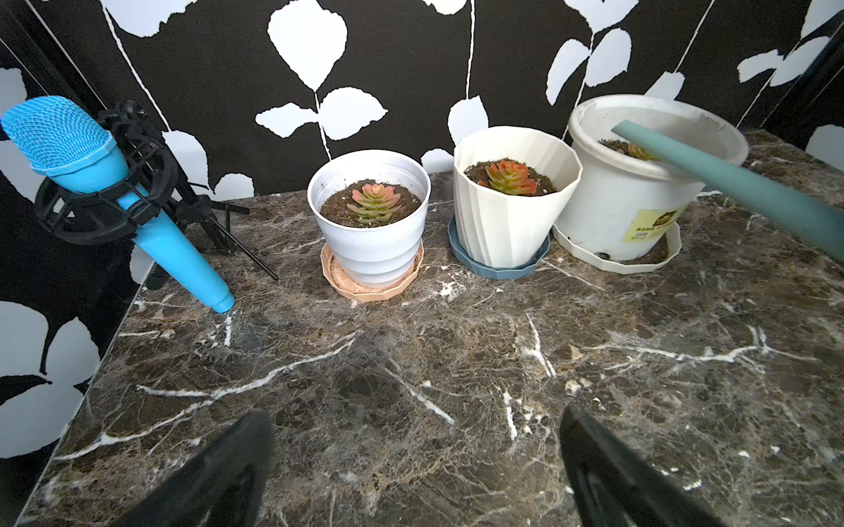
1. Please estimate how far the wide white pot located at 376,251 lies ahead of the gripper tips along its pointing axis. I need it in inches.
8.1 in in the pointing direction.
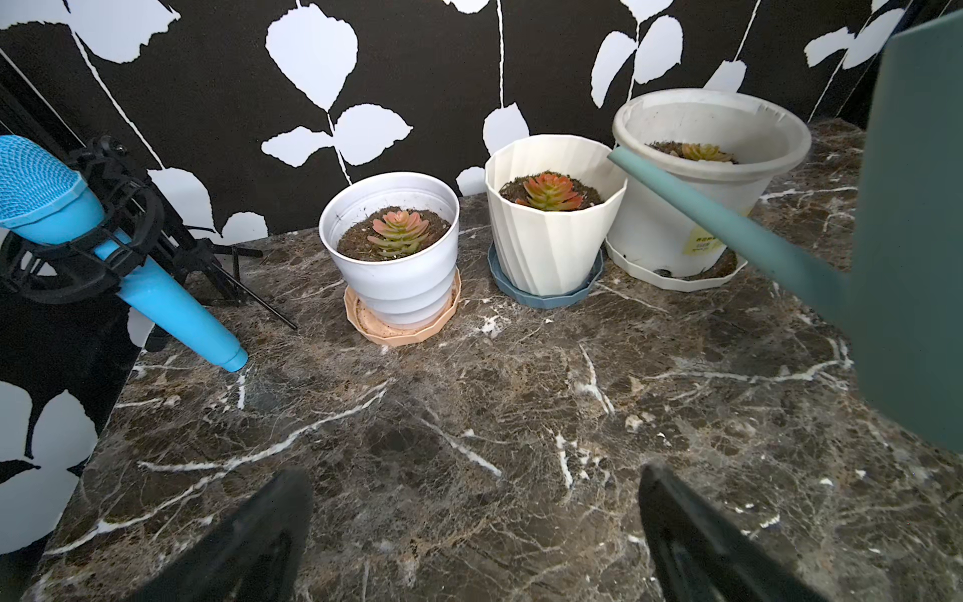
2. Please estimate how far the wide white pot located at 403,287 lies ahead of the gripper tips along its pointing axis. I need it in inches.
8.1 in in the pointing direction.
